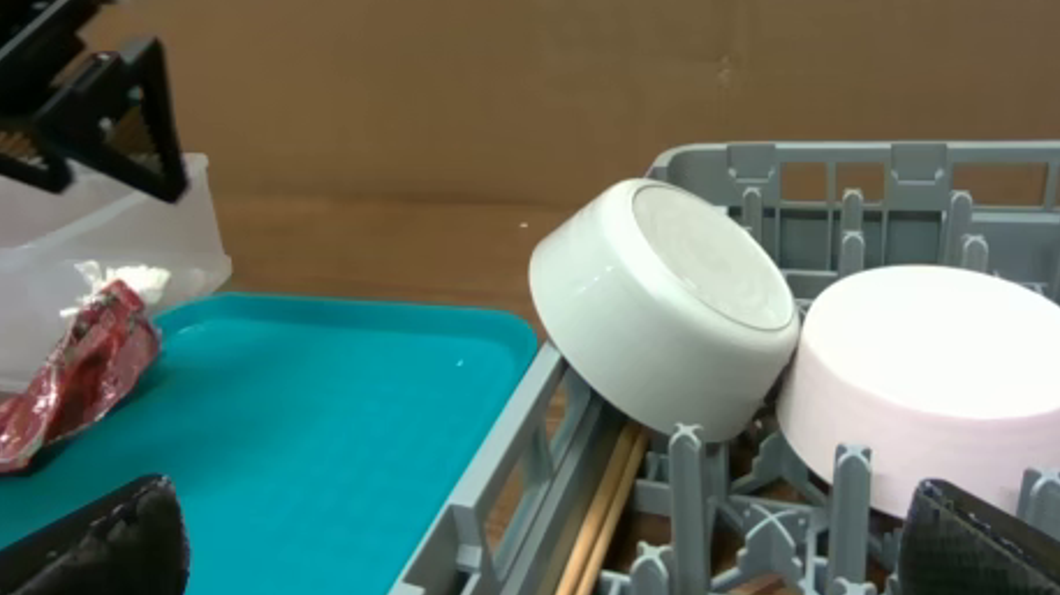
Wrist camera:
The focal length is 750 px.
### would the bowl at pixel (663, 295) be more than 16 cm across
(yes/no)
No.

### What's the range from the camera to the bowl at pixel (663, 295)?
26.7 cm.

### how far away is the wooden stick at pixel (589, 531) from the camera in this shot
Estimated at 29.0 cm.

